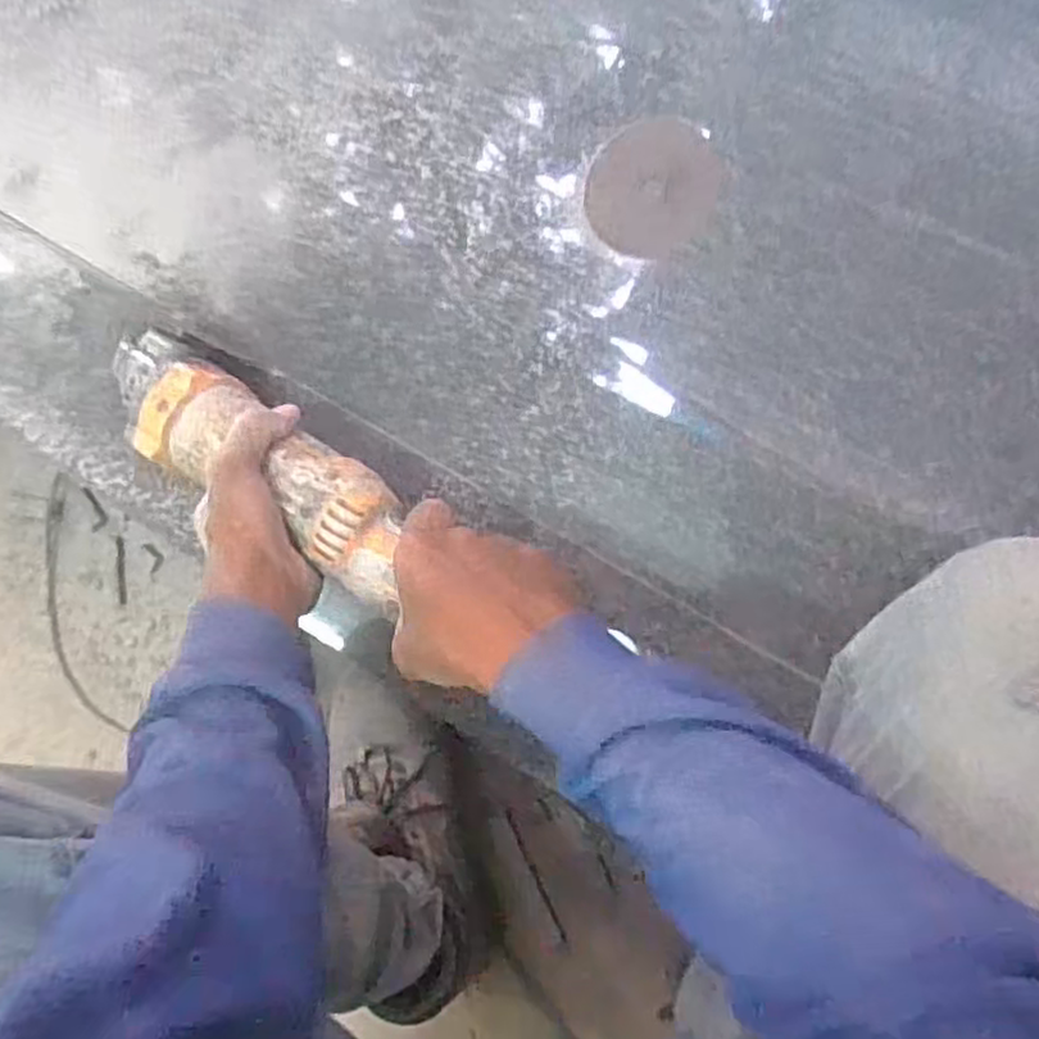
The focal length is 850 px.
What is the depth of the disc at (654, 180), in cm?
52.4
